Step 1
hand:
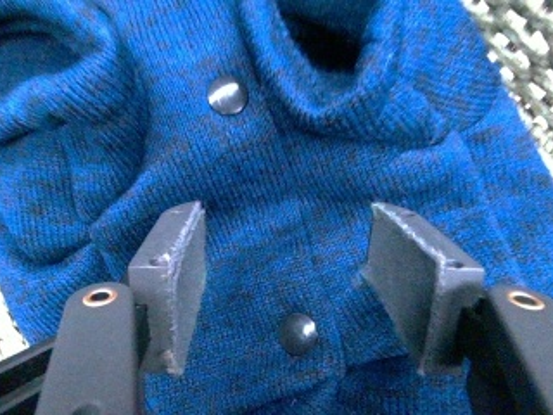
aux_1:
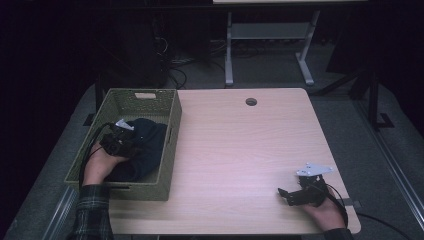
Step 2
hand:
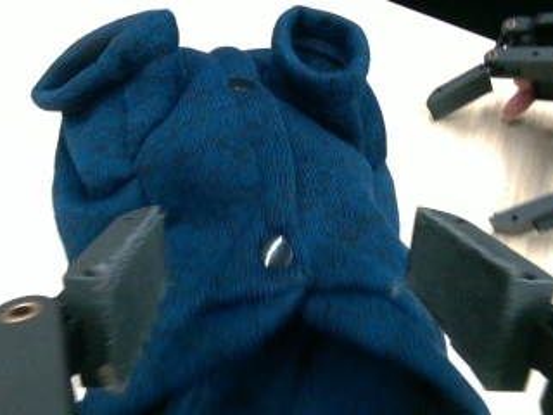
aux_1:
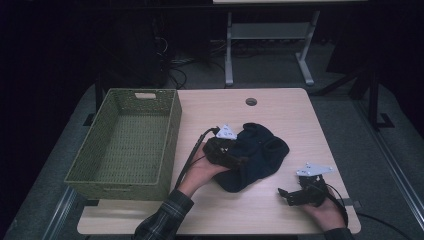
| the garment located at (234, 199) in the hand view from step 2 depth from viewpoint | 5.9 inches |
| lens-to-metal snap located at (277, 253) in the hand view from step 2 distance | 5.6 inches |
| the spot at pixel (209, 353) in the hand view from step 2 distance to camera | 5.3 inches |
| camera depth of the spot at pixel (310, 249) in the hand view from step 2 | 5.7 inches |
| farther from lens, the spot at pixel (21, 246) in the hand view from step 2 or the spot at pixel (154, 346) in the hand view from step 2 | the spot at pixel (21, 246) in the hand view from step 2 |
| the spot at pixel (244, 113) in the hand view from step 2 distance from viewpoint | 6.4 inches |
